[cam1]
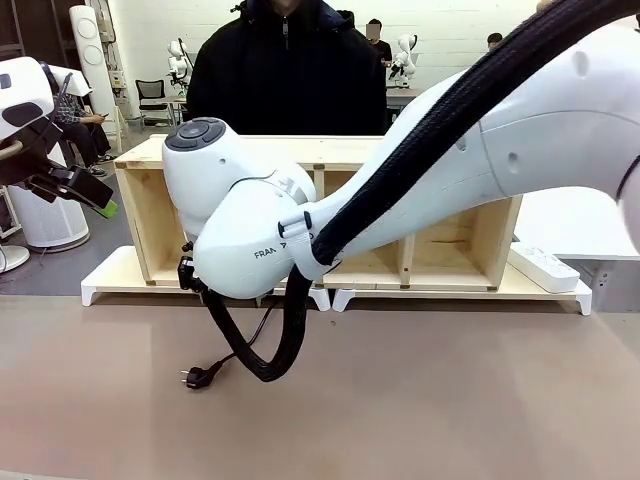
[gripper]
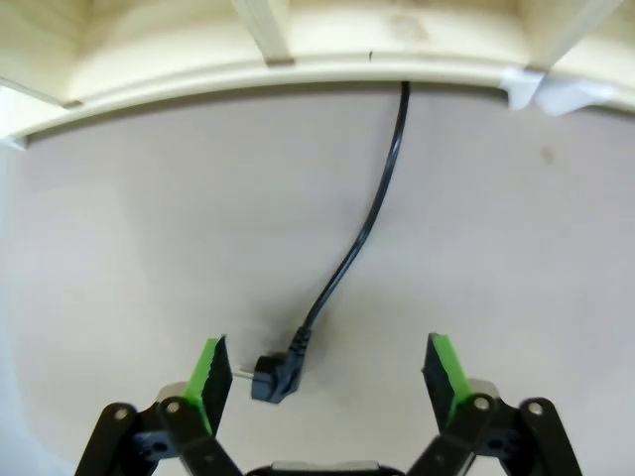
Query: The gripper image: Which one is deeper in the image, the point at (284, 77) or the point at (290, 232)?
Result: In terms of distance to the camera, between the point at (290, 232) and the point at (284, 77) the larger belongs to the point at (290, 232).
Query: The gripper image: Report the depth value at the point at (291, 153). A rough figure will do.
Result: The point at (291, 153) is at a depth of 11 in.
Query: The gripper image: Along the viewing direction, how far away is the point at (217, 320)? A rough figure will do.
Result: From the look of it, the point at (217, 320) is 12 in from the camera.
